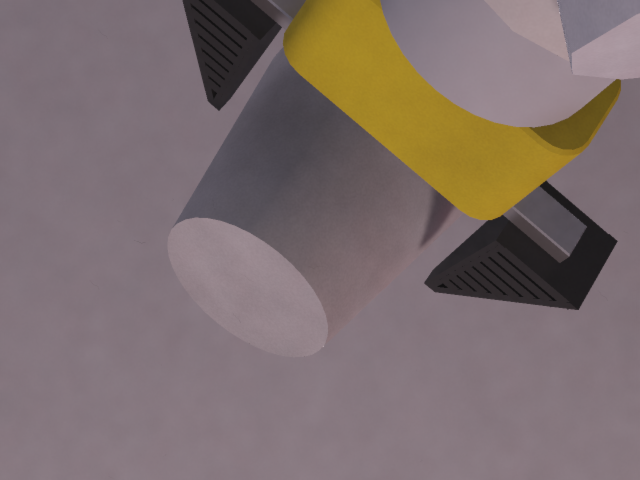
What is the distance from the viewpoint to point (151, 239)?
122.0 centimetres

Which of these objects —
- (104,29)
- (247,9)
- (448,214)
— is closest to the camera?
(247,9)

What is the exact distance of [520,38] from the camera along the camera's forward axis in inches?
10.62

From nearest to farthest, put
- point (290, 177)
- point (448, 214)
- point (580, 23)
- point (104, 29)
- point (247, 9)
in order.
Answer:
point (580, 23) → point (247, 9) → point (290, 177) → point (448, 214) → point (104, 29)

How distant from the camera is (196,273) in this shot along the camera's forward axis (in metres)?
0.405

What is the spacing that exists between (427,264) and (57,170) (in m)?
0.388

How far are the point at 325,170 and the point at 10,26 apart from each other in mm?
932

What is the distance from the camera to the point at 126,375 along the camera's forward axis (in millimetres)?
1211

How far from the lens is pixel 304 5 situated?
32.8cm

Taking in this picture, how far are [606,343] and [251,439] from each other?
1.215ft

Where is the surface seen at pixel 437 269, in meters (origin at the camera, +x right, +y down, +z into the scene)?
(0.039, 0.010, 0.402)

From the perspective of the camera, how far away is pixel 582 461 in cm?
120.5

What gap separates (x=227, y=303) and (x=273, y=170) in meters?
0.054

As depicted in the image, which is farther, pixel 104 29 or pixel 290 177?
pixel 104 29

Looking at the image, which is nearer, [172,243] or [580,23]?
[580,23]

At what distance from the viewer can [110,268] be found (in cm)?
121.8

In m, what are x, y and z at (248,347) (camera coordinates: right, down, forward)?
(-0.072, 0.108, 1.213)

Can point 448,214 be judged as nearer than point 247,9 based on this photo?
No

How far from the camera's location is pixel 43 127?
4.029 feet

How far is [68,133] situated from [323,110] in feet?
2.877

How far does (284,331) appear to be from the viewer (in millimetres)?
400

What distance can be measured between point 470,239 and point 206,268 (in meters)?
0.087

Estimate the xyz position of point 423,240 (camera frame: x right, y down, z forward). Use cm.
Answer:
(3.5, 0.0, 41.1)
